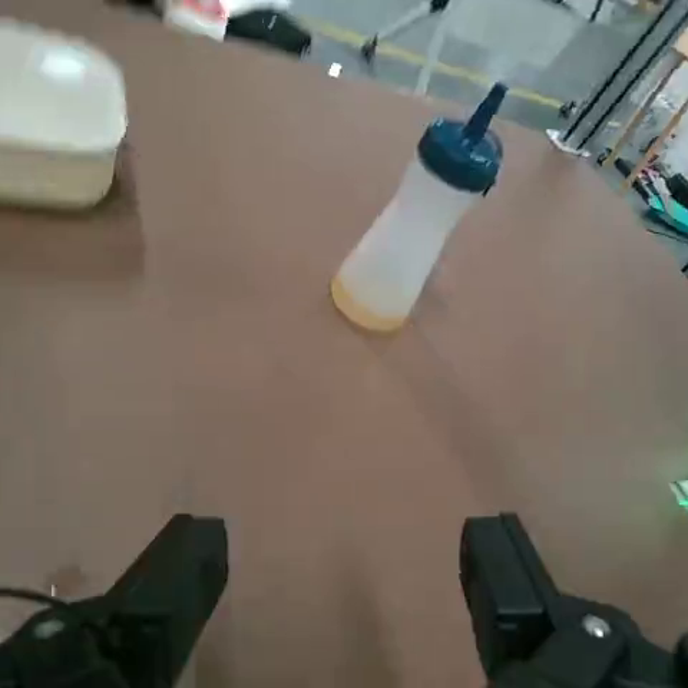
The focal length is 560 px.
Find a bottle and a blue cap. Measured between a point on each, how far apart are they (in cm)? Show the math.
Bottle: at (376, 285), depth ≈ 41.8 cm
Blue cap: at (459, 151), depth ≈ 33.9 cm
Offset across the image ≈ 9.0 cm
Depth offset = 41.8 - 33.9 = 7.9 cm
Distance = √(offset across the image² + depth offset²) = √(9.0² + 7.9²) = 12.0 cm
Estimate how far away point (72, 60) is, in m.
0.384
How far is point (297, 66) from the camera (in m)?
0.664
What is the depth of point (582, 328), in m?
0.584
